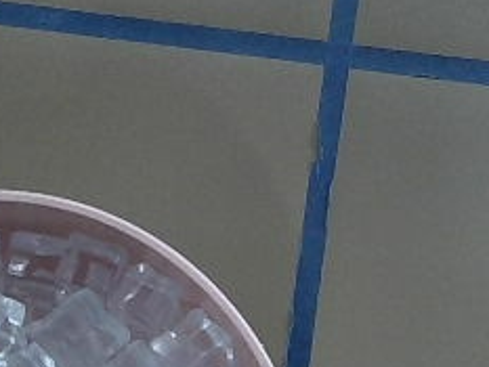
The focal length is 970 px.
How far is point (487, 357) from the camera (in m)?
0.389
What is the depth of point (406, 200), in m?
0.394
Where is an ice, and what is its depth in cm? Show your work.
Position in the image: (143, 298)
Opposite edges: (122, 276), (171, 325)
Apparent size = √((171 − 122)² + (325 − 276)²) = 69 px
True size ≈ 2.5 cm
Depth = focal length × true size ÷ apparent size = 970 × 2.5 ÷ 69 = 35.1 cm
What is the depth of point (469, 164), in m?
0.393
